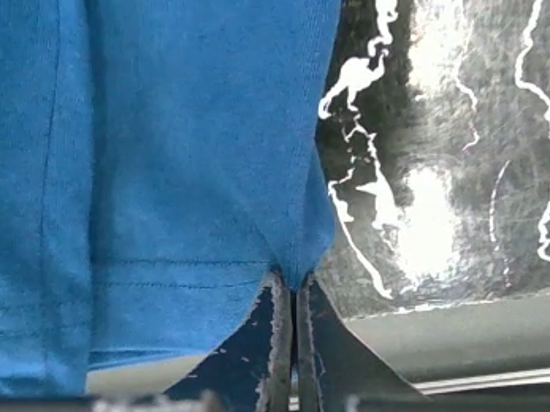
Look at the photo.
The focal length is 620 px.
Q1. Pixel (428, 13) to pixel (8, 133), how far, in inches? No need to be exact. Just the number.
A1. 5

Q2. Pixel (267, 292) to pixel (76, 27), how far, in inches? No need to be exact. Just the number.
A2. 3

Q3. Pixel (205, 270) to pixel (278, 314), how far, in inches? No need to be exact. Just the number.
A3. 2

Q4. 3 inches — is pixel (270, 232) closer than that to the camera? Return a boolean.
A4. False

